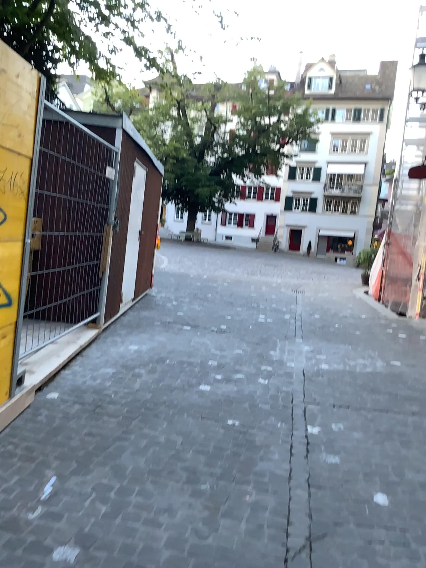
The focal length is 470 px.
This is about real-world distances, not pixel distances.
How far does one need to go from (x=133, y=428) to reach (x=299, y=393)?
1596 millimetres

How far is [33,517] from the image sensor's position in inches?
81.3

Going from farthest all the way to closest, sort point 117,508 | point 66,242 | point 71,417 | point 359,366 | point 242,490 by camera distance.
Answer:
point 359,366 > point 66,242 > point 71,417 > point 242,490 > point 117,508

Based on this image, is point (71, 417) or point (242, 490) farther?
point (71, 417)

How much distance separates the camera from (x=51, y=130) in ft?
10.8

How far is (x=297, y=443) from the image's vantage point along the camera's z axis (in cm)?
311

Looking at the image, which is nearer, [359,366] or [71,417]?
[71,417]

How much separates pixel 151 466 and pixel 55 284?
1.80m

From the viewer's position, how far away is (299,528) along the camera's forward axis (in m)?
2.22

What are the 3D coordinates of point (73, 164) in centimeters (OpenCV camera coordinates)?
(-112, -92, 381)

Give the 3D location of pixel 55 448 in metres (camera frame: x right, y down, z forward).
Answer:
(-0.89, 0.97, 2.67)

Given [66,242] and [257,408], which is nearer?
[257,408]

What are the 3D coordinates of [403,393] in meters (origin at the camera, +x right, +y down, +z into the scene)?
(1.70, 1.02, 4.18)

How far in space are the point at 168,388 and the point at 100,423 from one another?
89 centimetres

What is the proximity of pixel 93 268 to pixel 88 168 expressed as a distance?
3.44 ft

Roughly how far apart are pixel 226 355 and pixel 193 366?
544mm

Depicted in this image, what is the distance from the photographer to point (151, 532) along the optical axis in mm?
2070

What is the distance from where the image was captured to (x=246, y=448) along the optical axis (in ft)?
9.73

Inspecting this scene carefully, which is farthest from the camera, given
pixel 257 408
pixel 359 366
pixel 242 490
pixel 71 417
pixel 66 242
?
pixel 359 366

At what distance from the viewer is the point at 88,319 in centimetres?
478

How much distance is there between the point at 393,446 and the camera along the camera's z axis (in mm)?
3166

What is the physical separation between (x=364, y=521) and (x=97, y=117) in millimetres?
3830

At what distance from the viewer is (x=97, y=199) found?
181 inches
